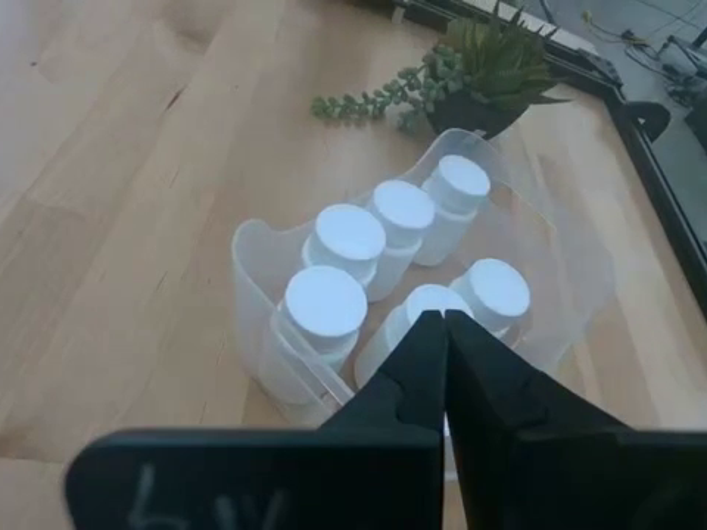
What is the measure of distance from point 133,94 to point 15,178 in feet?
0.348

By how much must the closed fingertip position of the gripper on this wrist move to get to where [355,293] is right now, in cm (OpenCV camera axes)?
(-1.8, -0.6, 10.7)

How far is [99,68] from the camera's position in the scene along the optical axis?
35.7 cm

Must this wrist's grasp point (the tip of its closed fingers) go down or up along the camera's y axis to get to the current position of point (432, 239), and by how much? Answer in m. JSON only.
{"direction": "up", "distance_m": 0.035}

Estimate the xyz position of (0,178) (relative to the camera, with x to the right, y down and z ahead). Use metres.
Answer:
(-0.195, -0.048, 0.280)

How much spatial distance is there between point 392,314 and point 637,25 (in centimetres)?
439.3

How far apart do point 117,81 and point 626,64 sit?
3.869 metres

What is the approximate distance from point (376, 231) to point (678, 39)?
177.01 inches

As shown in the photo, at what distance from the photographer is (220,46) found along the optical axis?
1.381 ft

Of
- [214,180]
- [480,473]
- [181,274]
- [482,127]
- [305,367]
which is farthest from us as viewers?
[482,127]

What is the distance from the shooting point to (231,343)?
0.262m

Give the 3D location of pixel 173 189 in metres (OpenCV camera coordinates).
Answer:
(-0.113, -0.048, 0.312)

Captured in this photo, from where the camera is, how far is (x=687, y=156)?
2.914 m

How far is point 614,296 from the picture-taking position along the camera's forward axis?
38.8 centimetres

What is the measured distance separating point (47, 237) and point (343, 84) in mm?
282

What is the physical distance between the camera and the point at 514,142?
0.488 metres

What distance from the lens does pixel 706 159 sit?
9.796 ft

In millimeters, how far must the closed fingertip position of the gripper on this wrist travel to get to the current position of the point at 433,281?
230

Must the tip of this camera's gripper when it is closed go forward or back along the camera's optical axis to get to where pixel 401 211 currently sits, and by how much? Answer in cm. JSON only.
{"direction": "forward", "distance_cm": 15.1}

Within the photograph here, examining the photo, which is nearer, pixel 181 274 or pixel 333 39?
pixel 181 274

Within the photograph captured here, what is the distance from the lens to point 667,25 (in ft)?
11.892

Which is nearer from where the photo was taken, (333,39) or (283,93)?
(283,93)

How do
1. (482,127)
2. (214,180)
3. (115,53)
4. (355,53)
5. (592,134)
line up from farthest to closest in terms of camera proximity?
1. (592,134)
2. (355,53)
3. (482,127)
4. (115,53)
5. (214,180)

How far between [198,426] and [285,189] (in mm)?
173

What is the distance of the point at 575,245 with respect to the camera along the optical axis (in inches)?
16.28

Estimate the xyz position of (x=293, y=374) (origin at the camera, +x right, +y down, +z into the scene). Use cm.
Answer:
(-2.6, 4.9, 21.7)

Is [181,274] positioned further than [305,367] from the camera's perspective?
Yes
